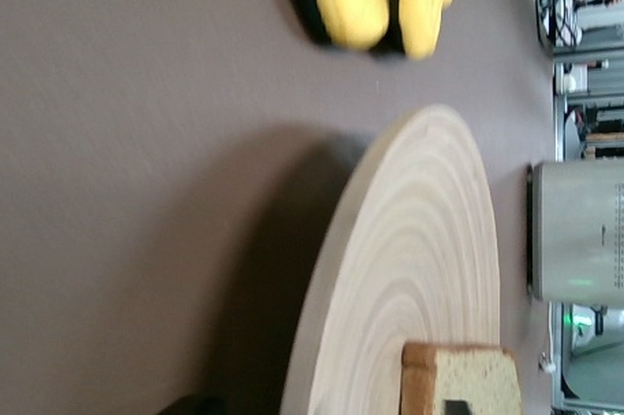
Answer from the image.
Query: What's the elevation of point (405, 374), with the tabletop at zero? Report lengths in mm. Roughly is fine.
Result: 21 millimeters
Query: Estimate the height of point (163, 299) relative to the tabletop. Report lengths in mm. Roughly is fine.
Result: 0 millimeters
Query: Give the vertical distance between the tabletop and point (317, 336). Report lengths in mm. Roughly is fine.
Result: 41 millimeters
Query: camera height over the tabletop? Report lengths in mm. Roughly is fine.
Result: 106 millimeters
